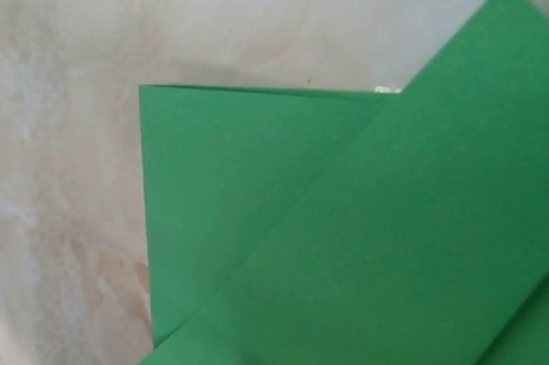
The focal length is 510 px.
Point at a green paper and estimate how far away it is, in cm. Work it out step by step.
Position in the image: (389, 278)
Endpoints: (309, 188), (482, 352)
Size in the image = √((482 - 309)² + (352 - 188)²) = 238 px
Real size ≈ 3.0 cm
Distance = focal length · real size / size in the image = 510 · 3.0 / 238 = 6.4 cm
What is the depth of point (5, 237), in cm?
19.3
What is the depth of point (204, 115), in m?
0.085
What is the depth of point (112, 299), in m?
0.133
